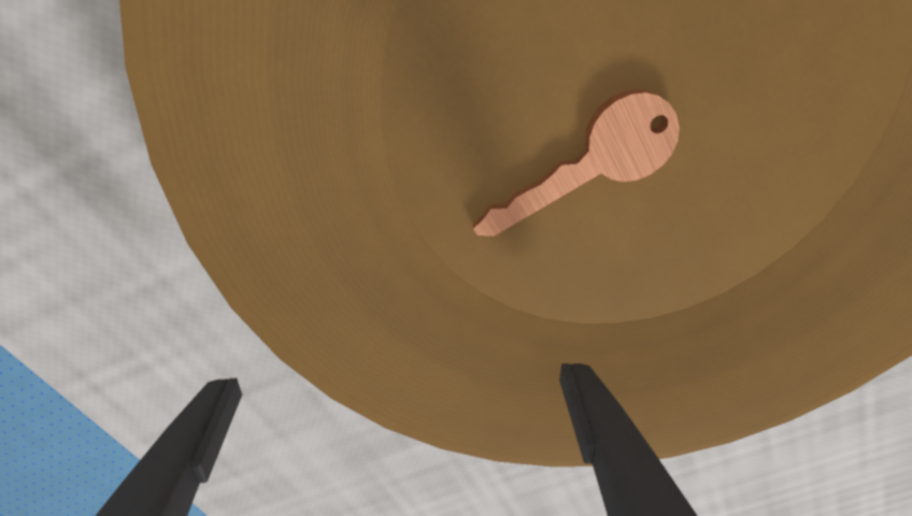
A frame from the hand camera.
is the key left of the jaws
no

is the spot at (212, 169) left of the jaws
yes

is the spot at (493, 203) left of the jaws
no

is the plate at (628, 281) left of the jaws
no

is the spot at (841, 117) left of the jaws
no

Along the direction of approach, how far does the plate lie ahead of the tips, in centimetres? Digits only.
1.7

